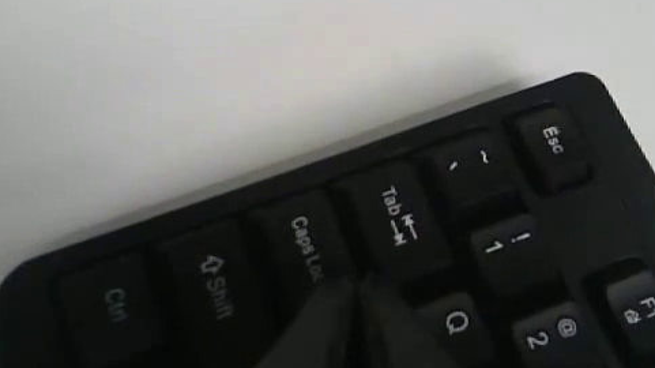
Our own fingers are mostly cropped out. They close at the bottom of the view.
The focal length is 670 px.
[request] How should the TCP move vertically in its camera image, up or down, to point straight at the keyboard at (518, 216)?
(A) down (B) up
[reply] B
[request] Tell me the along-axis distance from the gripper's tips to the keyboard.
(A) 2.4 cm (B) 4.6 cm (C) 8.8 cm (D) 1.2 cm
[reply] A
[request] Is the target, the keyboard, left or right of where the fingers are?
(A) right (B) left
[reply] A
